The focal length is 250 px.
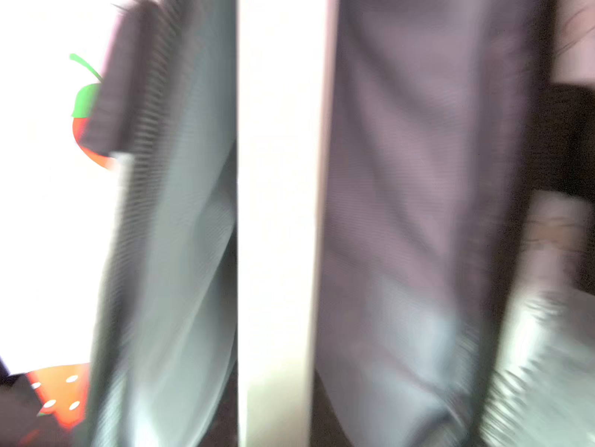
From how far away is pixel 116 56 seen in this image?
5.8 cm

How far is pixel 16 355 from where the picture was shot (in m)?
0.371

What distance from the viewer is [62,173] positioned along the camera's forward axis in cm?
36.9

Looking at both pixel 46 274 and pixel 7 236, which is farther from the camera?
pixel 46 274

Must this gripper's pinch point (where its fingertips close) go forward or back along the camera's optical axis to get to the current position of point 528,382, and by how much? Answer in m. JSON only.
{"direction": "forward", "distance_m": 0.019}

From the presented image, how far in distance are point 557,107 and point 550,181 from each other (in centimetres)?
2.5

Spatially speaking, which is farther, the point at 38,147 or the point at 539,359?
the point at 38,147

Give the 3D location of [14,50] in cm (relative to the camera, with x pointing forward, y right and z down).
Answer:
(31.9, -41.2, -23.4)

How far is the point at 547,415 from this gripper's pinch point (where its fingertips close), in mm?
109

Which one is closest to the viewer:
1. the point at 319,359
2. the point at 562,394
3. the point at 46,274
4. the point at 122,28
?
the point at 122,28

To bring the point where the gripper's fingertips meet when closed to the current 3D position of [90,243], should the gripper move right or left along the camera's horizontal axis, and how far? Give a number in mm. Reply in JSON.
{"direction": "left", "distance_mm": 355}

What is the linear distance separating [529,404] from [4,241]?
1.961 ft

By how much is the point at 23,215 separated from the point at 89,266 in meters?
0.118

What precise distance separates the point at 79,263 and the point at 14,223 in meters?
0.104

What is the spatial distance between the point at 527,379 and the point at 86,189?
0.543 m

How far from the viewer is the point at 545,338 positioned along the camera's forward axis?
0.111 m

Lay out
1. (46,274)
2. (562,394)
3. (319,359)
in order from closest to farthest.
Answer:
(562,394)
(319,359)
(46,274)

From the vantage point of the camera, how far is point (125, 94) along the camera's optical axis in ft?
0.189

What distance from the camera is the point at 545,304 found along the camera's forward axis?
0.364 feet

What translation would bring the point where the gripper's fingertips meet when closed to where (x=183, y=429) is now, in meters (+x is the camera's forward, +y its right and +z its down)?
(0.015, -0.043, 0.038)

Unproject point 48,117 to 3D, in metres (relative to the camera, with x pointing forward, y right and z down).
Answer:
(0.350, -0.390, -0.154)

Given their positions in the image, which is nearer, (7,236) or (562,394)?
(562,394)

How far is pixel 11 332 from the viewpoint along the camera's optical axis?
0.363 m

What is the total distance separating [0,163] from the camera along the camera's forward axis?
328 mm

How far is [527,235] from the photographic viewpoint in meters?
0.113

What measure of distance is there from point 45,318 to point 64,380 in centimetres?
11.6

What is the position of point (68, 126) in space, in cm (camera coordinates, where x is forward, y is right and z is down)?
(36.5, -37.0, -14.6)
